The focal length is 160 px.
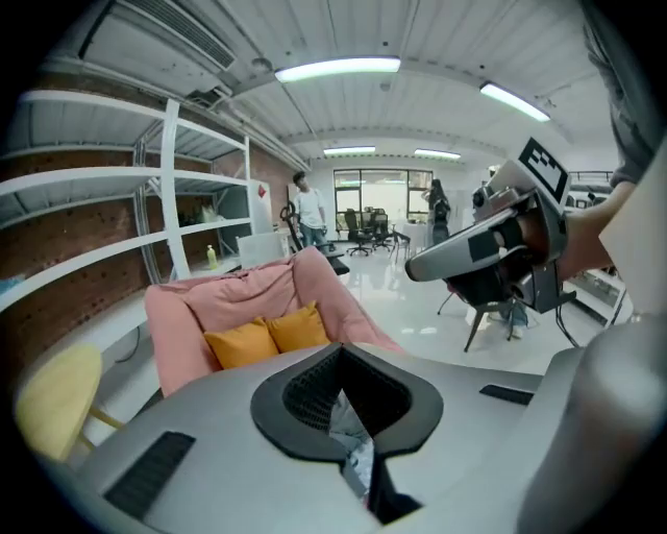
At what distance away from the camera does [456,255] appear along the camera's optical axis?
0.113 m

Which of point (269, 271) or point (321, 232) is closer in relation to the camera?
point (269, 271)

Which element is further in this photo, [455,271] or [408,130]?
[408,130]

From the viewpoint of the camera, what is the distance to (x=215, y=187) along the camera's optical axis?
4.797ft

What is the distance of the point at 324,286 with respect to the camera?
58.9 cm

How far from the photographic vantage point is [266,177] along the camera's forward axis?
3.001 meters

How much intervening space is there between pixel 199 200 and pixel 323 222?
1763 mm

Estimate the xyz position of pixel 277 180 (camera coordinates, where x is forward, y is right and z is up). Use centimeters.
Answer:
(349.1, -144.7, 212.6)

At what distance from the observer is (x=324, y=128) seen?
111.09 inches

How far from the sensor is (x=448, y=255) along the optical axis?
116 mm

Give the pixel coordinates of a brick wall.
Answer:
(64, 313)

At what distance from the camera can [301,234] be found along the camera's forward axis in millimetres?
2420

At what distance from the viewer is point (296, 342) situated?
0.438 metres

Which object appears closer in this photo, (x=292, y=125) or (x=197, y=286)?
(x=197, y=286)

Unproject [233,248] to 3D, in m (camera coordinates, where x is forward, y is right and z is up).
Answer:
(1.952, -1.415, 0.248)

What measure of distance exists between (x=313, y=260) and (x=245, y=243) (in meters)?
1.248

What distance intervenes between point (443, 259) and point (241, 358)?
0.472m

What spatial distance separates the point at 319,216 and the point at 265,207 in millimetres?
817
